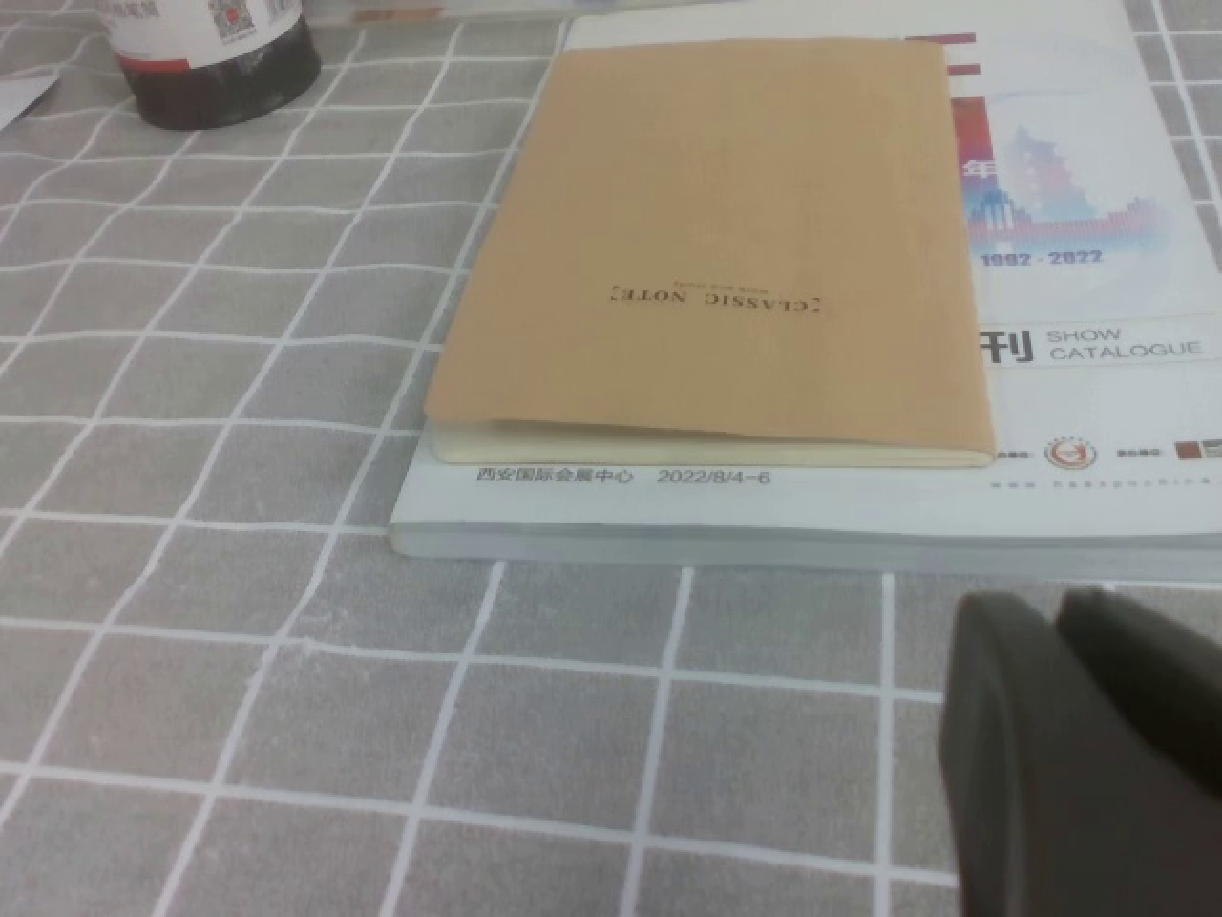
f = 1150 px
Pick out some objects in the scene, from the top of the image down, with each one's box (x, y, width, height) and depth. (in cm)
- white paper: [391, 0, 831, 544], 33.1 cm
- brown notebook: [426, 40, 567, 426], 33.9 cm

